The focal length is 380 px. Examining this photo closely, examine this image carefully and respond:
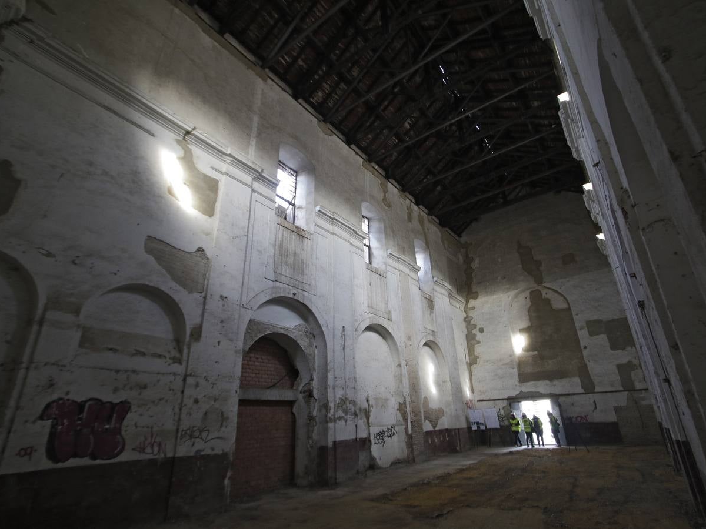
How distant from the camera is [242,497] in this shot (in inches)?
277

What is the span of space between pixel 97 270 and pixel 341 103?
8.59 metres

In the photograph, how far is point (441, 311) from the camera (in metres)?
15.6

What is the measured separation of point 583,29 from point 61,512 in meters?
7.17

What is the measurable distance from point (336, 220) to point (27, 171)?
6843 mm

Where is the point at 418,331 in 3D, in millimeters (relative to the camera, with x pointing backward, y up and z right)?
(-13313, -2385, 2328)

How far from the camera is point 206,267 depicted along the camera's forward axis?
6975mm

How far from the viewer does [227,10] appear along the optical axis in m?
9.17

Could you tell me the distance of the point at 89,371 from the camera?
512 centimetres

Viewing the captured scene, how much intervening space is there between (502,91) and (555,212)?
6849mm

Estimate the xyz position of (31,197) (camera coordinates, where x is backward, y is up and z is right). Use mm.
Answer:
(-5103, 909, -4335)

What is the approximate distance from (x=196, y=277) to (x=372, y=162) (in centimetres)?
880

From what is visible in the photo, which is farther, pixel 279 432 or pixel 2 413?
pixel 279 432

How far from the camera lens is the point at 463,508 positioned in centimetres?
545

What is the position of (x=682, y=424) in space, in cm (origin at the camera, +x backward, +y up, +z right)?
(-434, -185, 382)

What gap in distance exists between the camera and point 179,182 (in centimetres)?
703

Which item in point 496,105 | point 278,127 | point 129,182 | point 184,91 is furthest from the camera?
point 496,105

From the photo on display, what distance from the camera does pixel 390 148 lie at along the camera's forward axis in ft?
44.4

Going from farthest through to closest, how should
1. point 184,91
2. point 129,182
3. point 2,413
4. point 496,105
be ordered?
1. point 496,105
2. point 184,91
3. point 129,182
4. point 2,413

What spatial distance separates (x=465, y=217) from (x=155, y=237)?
15.5m

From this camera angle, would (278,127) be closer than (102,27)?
No

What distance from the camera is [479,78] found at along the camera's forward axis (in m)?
12.5
